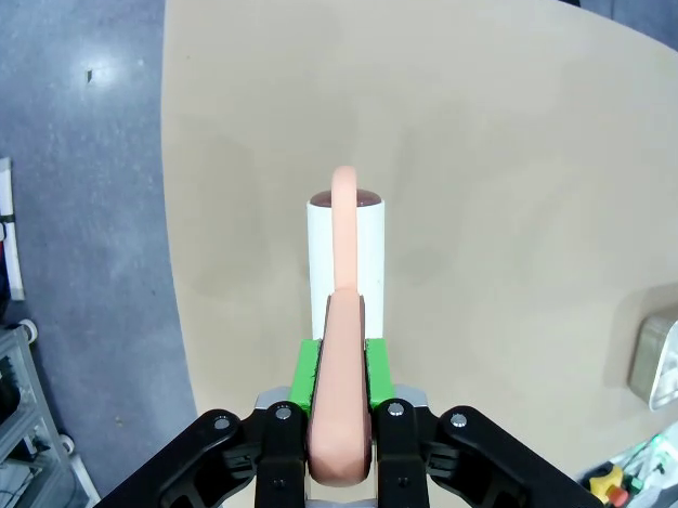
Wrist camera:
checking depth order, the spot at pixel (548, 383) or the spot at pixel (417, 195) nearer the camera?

The spot at pixel (417, 195) sits closer.

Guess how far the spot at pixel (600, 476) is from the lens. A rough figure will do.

Approximately 61 cm.

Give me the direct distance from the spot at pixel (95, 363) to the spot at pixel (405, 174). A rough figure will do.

131 cm

